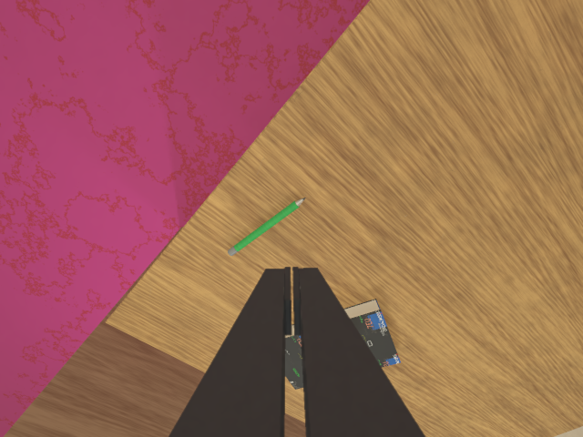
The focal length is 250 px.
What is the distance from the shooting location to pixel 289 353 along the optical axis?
46.5 cm

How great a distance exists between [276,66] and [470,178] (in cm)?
81.5

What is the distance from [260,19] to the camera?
848 mm

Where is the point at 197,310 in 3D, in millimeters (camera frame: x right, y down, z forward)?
(-172, 169, 452)

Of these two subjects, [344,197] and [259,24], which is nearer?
[344,197]

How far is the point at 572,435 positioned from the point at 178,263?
40.81 inches

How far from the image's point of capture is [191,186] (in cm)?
111.2

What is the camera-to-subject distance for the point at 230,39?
2.865 ft

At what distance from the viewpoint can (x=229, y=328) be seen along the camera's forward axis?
0.472 metres

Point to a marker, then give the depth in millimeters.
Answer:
[265,227], 363 millimeters

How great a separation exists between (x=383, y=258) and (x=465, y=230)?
127 mm

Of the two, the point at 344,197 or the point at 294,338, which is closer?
the point at 344,197

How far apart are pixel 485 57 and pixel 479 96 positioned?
0.128 ft

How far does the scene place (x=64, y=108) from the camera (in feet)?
3.192

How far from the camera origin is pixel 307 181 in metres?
0.344

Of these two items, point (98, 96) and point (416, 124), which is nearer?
point (416, 124)

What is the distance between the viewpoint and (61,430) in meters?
0.512

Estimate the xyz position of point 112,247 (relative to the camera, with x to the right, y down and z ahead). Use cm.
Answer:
(-90.7, 14.5, 125.6)
